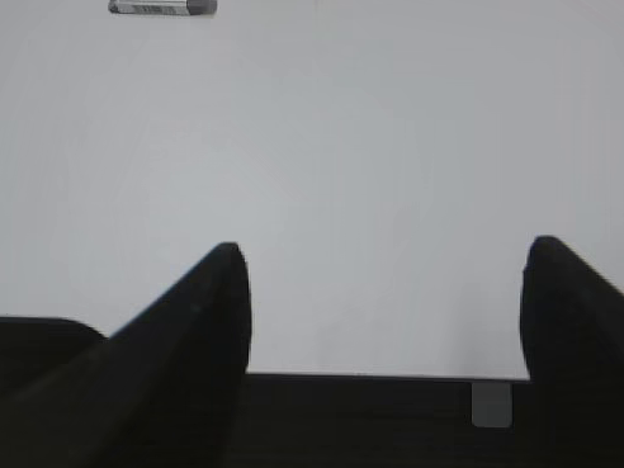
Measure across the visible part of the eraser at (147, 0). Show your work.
True span: about 6.1 cm
Edges: (110, 0), (211, 0)
Span in pixels = 211 - 110 = 101 px
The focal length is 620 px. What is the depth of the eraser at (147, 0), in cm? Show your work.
Distance = focal length * true span / span in pixels = 620 * 6.1 / 101 = 37.4 cm
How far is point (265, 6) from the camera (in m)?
0.398
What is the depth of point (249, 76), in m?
0.375
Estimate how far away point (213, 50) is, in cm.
38.3
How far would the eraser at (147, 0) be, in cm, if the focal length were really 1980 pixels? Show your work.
Distance = focal length * true span / span in pixels = 1980 * 6.1 / 101 = 119.6 cm
